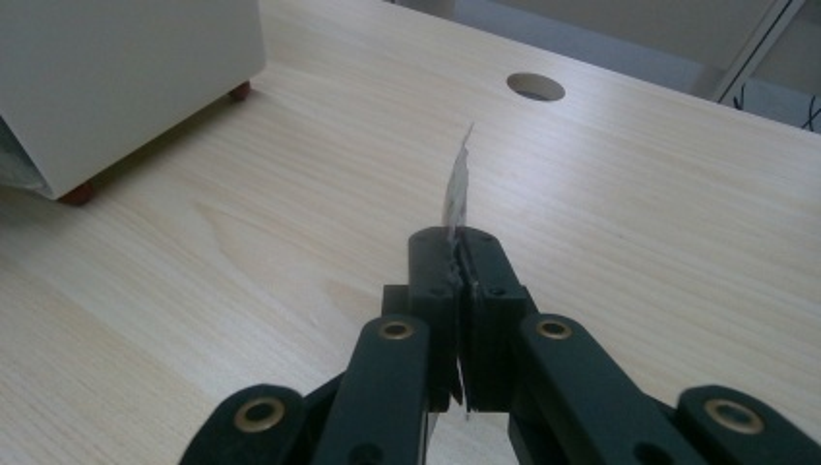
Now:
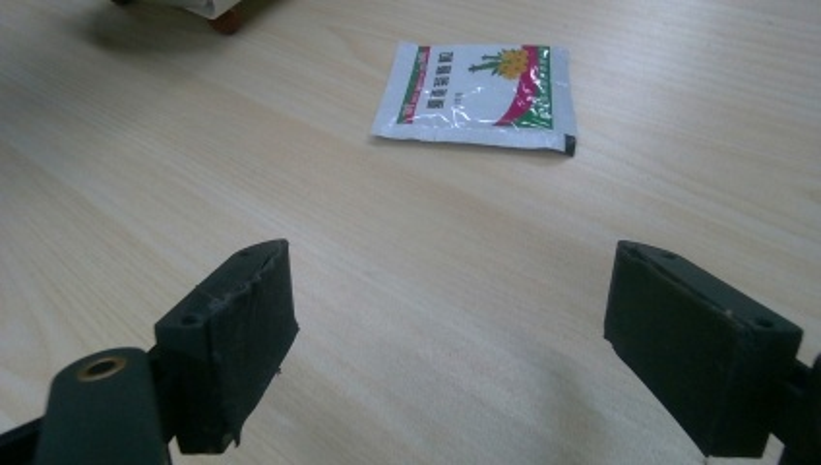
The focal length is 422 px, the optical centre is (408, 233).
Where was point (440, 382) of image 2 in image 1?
out of view
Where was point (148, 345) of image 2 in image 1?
out of view
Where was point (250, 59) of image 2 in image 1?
[95, 244]
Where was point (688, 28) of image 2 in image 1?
[554, 235]
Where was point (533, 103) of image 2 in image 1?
hidden
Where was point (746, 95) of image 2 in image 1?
[600, 323]
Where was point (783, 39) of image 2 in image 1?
[631, 256]
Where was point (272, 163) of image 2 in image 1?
[85, 414]
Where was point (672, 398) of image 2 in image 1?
on the gripper
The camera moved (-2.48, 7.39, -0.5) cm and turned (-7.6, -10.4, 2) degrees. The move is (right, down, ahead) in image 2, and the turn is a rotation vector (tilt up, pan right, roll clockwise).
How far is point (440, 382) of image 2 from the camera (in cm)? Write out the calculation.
Same point in image 1: out of view, so can't triangulate
Depth by eye ≈ 12.1 cm
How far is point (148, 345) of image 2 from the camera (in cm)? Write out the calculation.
Same point in image 1: out of view, so can't triangulate
Depth by eye ≈ 13.0 cm
